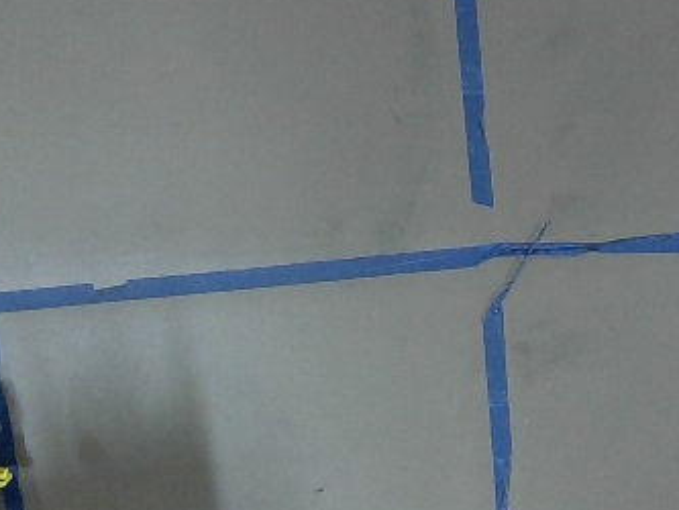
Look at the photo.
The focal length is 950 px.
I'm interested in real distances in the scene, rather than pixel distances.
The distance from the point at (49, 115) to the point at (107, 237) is 0.061m.
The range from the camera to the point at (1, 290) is 0.465m.
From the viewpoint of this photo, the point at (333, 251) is 0.452m away.
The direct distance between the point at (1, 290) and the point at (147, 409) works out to 0.088m.
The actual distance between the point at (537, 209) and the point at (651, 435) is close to 0.125m.
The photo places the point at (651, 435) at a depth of 0.449m.
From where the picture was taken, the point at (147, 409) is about 0.465m away.
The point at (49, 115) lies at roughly 0.456m from the camera.
